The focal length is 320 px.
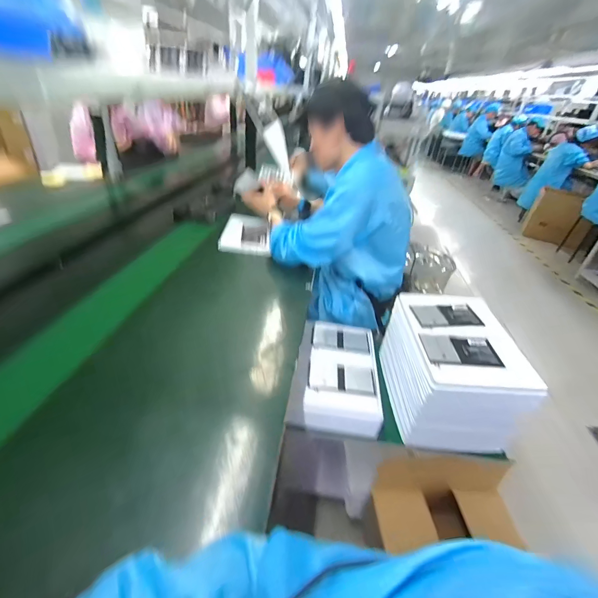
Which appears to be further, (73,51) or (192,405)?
(73,51)

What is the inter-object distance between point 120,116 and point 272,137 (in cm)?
125.2

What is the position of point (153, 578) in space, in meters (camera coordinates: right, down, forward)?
(-0.142, 0.274, 0.309)

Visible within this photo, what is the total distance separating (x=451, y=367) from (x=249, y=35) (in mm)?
1302

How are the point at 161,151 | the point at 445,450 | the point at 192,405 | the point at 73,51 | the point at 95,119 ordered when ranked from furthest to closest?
the point at 161,151 > the point at 95,119 > the point at 73,51 > the point at 445,450 > the point at 192,405

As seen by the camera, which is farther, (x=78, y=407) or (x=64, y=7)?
(x=64, y=7)

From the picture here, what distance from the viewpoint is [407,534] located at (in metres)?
0.760

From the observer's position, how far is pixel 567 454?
1.352 m

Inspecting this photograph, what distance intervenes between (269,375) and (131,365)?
263 millimetres

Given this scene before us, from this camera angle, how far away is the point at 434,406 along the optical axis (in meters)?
0.683

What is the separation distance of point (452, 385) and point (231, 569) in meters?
0.511

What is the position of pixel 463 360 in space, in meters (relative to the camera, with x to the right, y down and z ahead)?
(0.372, 0.139, 0.712)

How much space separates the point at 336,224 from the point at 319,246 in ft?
0.272

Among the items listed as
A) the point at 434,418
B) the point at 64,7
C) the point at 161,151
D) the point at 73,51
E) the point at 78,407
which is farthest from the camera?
the point at 161,151

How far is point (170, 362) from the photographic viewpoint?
61.4 centimetres

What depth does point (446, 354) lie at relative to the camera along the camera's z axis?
0.721m

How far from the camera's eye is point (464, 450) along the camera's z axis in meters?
0.786

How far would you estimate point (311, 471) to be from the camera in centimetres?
107.3

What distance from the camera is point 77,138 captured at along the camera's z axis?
1.745m

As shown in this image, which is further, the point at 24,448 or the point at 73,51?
the point at 73,51

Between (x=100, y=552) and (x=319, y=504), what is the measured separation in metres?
0.854

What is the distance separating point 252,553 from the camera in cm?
32.0

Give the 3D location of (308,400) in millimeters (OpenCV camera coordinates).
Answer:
(23, 248, 768)
